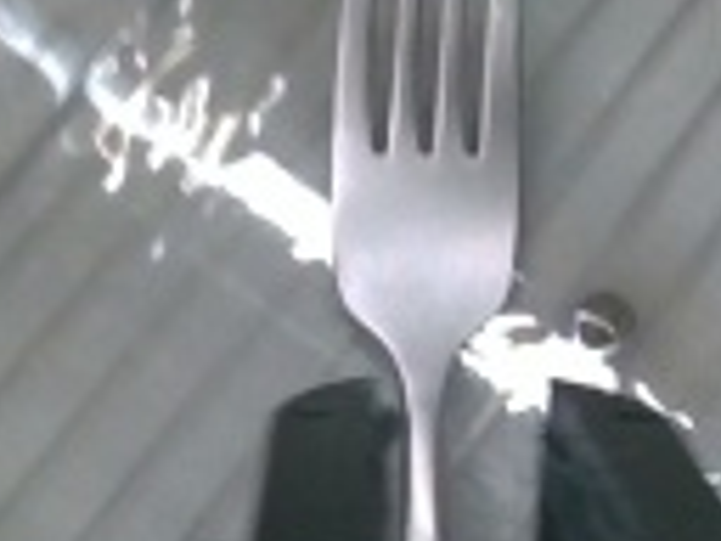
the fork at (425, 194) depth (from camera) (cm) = 15
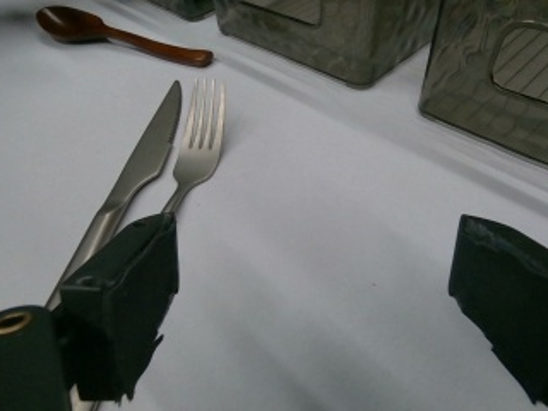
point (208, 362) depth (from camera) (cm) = 13
